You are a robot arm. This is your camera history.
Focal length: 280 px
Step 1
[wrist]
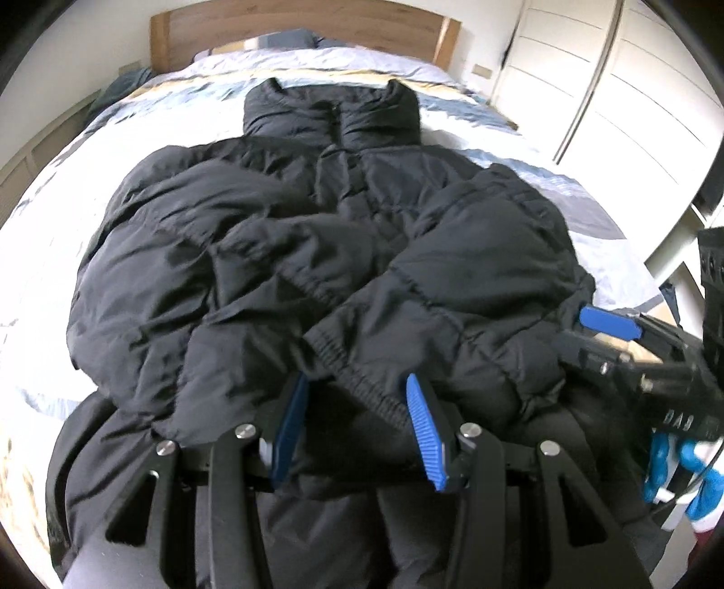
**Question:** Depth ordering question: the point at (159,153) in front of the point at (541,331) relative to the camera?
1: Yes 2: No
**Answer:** 2

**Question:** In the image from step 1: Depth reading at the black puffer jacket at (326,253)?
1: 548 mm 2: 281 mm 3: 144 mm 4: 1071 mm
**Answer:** 3

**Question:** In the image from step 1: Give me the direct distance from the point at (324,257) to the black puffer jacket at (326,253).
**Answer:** 3 mm.

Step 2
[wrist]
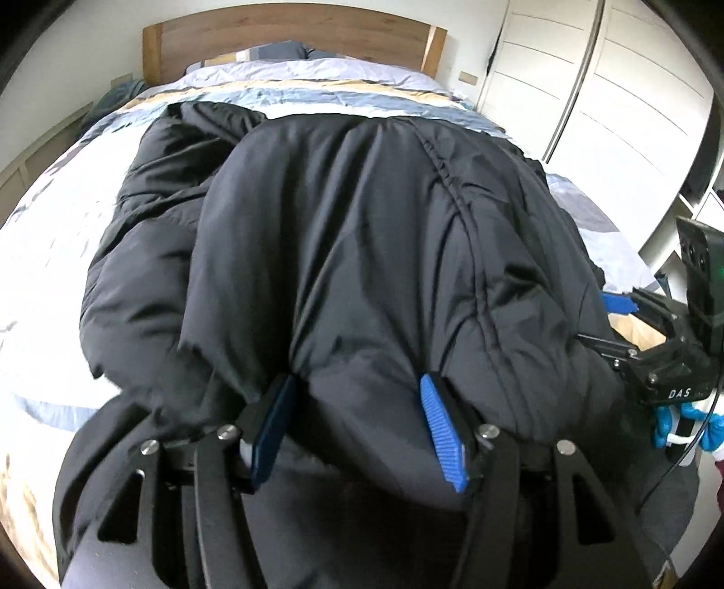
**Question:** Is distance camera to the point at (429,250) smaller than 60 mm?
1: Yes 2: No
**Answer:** 2

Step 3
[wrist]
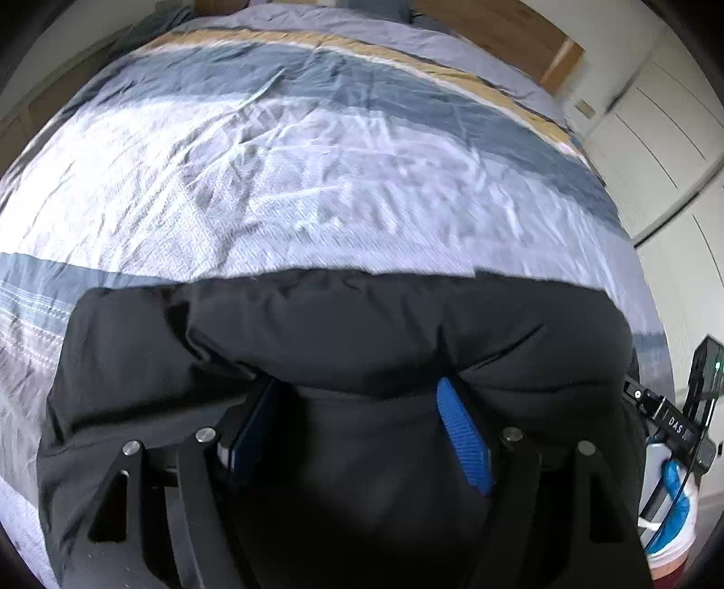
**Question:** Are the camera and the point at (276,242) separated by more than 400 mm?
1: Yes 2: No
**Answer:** 2

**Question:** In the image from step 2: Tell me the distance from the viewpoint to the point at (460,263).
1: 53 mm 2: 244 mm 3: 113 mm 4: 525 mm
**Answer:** 3

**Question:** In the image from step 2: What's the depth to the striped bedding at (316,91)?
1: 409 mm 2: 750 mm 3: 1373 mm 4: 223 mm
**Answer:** 2

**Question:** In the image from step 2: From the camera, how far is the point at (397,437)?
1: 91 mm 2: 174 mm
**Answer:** 1

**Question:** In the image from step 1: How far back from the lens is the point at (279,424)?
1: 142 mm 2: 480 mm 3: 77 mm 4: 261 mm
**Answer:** 3

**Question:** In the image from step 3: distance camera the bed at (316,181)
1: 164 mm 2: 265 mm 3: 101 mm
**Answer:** 2

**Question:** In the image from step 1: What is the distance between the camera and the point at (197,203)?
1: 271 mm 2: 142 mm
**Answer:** 2

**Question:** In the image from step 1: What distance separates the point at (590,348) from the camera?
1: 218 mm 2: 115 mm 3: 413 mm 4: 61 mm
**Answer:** 2

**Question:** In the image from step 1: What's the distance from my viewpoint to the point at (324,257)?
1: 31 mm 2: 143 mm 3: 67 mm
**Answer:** 2

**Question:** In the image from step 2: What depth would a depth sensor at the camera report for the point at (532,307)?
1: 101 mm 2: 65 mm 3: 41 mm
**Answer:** 1

